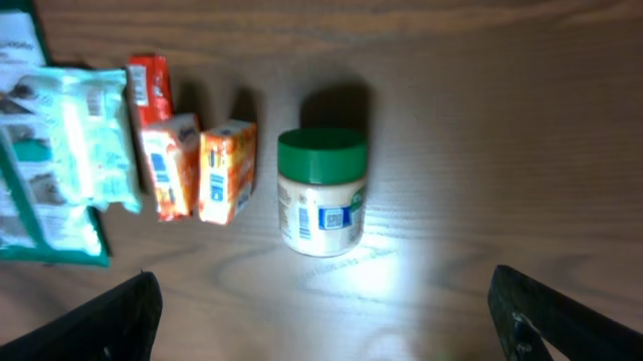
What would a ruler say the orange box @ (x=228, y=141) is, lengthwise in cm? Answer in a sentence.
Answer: Measured end to end, the orange box @ (x=228, y=141) is approximately 8.2 centimeters.
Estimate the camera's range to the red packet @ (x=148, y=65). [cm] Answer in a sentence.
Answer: From where the picture was taken, the red packet @ (x=148, y=65) is about 27.2 centimeters away.
